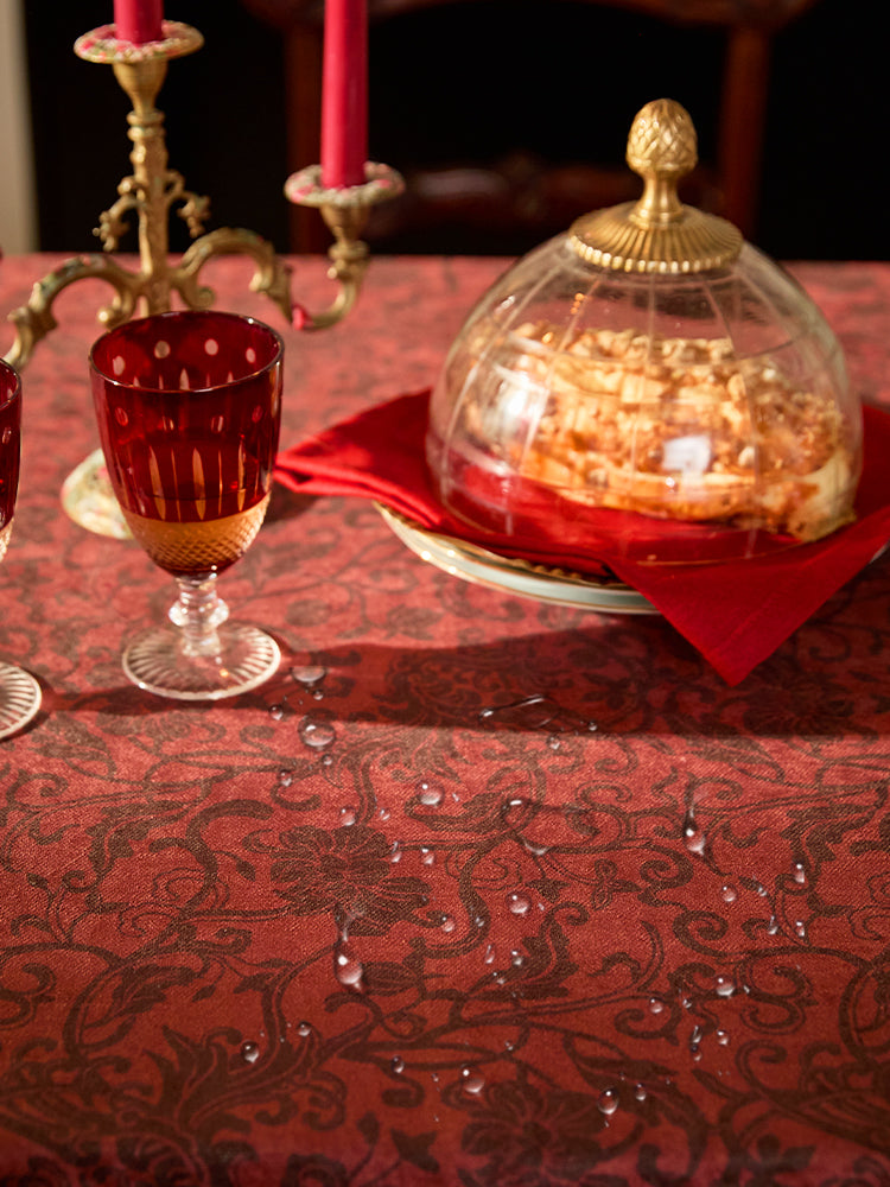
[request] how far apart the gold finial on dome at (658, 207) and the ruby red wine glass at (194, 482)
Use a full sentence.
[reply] From the gold finial on dome at (658, 207) to the ruby red wine glass at (194, 482) it is 0.281 metres.
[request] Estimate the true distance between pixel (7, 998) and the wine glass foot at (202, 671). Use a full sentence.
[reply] The segment joining pixel (7, 998) and the wine glass foot at (202, 671) has a length of 0.210 metres.
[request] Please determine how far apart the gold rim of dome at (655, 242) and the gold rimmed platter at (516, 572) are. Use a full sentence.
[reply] The 3D distance between the gold rim of dome at (655, 242) and the gold rimmed platter at (516, 572) comes to 0.178 metres.
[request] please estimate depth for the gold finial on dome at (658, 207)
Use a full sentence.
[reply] From the lens, the gold finial on dome at (658, 207) is about 1.036 metres away.
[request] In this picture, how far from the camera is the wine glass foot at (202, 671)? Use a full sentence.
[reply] From where the picture was taken, the wine glass foot at (202, 671) is about 0.980 metres away.
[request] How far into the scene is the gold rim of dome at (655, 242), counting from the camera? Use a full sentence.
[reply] In camera coordinates, the gold rim of dome at (655, 242) has a depth of 1.037 metres.
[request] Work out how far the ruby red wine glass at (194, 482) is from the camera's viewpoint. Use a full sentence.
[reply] Seen from the camera, the ruby red wine glass at (194, 482) lies at a depth of 0.922 metres.
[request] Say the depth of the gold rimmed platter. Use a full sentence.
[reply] From the lens, the gold rimmed platter is about 1.014 metres away.
